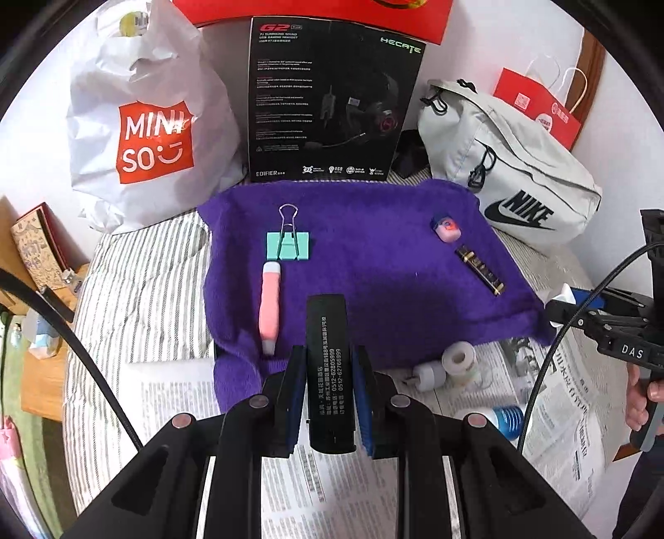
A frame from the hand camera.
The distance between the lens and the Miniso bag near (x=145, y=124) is 0.153 m.
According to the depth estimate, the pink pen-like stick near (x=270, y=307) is 0.205 m from the camera.
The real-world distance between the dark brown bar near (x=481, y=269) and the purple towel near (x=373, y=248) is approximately 0.137 m.
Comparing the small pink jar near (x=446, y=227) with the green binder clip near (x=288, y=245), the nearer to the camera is the green binder clip.
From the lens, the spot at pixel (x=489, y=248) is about 0.284 m away.
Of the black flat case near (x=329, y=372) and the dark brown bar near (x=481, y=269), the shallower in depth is the black flat case.
